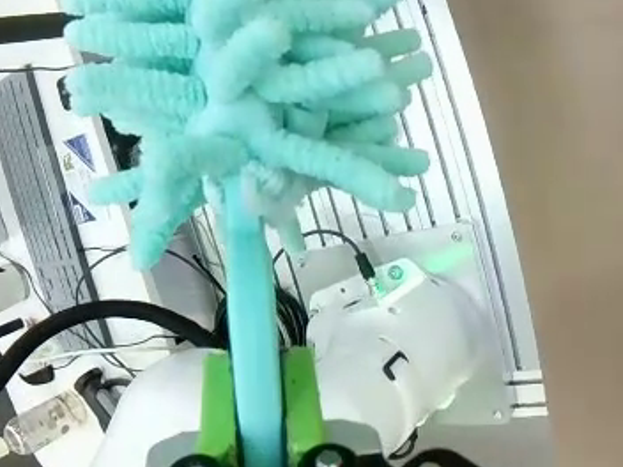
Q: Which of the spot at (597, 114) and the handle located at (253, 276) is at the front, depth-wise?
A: the handle located at (253, 276)
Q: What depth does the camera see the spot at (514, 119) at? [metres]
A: 0.487 m
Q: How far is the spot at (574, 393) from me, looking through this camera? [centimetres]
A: 51.1 cm
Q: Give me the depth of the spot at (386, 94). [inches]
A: 4.3 in
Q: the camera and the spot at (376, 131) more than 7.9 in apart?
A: no
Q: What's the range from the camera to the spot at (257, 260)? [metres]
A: 0.119 m
